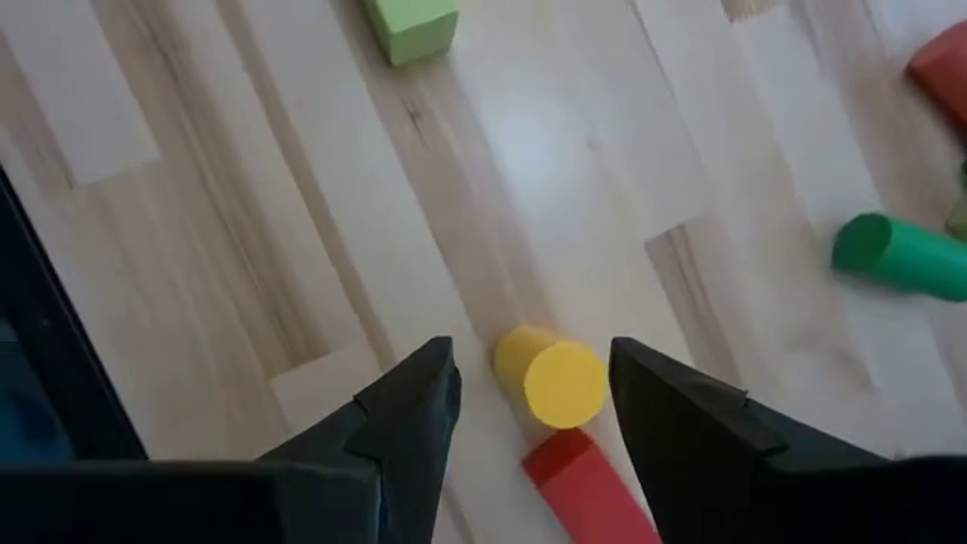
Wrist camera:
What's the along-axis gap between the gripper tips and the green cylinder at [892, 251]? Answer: Only counting the approach direction, the green cylinder at [892, 251] is forward of the fingertip plane by 11.5 centimeters.
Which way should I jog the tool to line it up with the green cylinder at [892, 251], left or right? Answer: To grasp the green cylinder at [892, 251], the jaws have to slide right.
